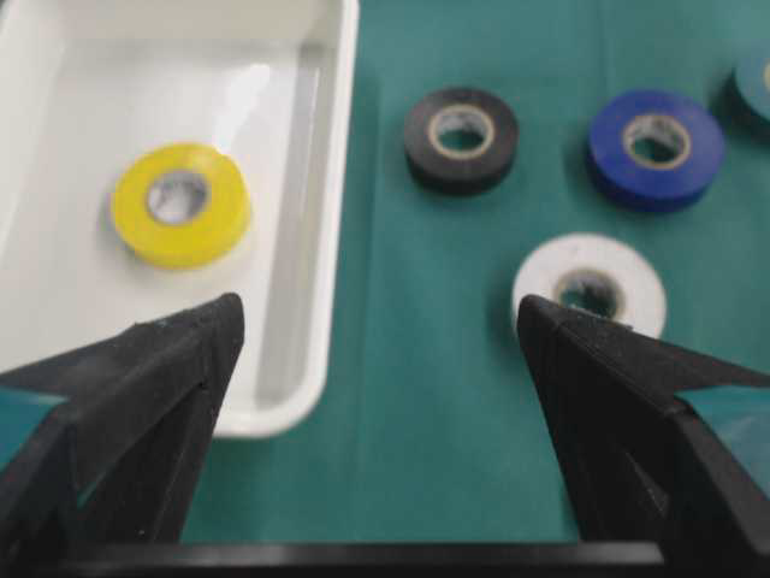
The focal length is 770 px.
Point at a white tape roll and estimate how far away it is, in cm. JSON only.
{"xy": [590, 271], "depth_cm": 40.1}
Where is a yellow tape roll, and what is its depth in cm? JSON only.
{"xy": [181, 204], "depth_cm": 44.1}
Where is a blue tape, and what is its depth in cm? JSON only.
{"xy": [662, 187], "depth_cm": 42.1}
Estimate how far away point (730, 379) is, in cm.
10.7
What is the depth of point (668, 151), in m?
0.451
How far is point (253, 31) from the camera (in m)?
0.499
